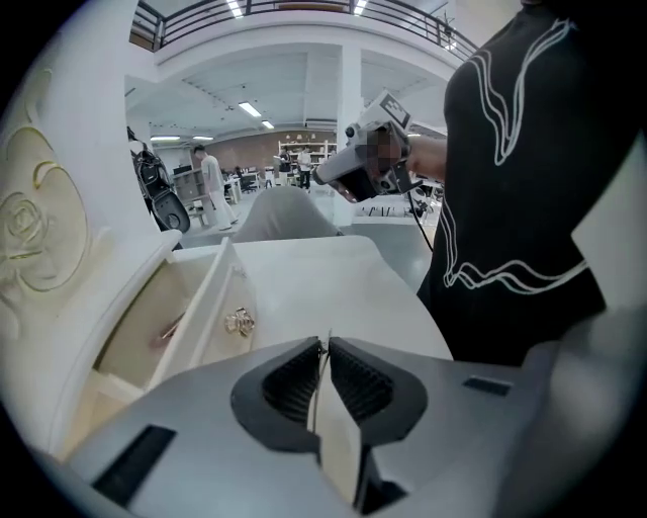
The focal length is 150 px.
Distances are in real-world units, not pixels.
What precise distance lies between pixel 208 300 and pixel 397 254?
2142 mm

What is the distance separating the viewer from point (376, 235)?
2.322 m

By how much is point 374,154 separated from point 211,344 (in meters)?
0.274

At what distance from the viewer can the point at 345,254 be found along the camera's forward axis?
0.870 ft

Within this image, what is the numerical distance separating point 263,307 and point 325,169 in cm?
19.1

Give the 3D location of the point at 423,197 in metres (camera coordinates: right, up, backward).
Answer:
(1.888, 1.194, -2.412)

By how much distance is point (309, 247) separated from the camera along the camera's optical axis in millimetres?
283

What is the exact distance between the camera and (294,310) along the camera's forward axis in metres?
0.171

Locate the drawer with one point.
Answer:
[153, 325]

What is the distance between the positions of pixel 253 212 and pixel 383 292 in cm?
70.6

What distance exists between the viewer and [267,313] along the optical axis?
0.166 m

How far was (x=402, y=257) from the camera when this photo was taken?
187.2cm

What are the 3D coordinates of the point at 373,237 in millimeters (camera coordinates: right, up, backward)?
(799, 377, -2271)

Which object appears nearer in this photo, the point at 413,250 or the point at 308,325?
the point at 308,325

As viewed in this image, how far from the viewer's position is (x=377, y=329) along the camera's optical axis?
150mm

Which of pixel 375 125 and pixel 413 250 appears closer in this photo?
pixel 375 125

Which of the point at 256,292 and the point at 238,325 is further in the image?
the point at 256,292

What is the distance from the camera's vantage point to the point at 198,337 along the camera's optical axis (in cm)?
7.4

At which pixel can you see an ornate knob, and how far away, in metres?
(240, 323), 0.104 metres
